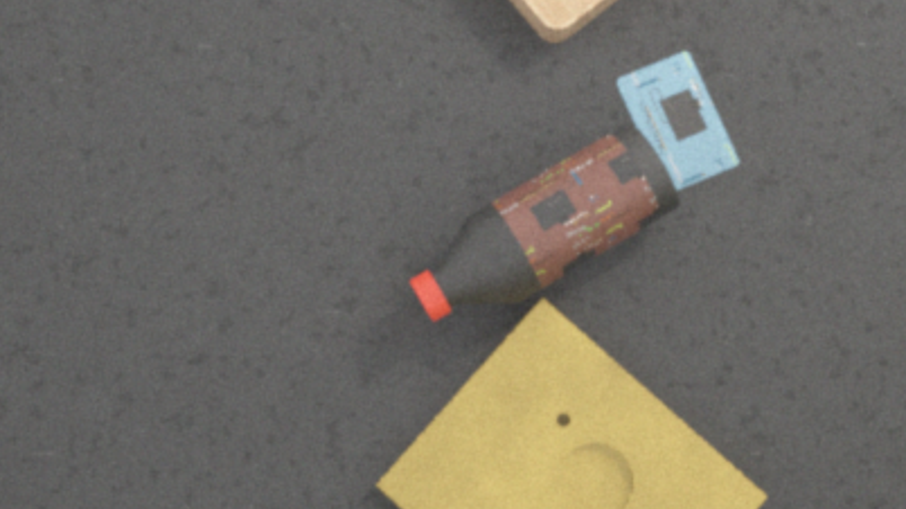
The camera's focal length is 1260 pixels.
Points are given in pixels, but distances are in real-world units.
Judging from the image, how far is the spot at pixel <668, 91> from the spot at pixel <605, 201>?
12 centimeters
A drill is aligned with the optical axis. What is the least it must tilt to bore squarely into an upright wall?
82 degrees
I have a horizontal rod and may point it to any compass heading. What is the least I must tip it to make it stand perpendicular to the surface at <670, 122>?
90 degrees
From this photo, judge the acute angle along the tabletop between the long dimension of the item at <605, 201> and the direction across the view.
30 degrees
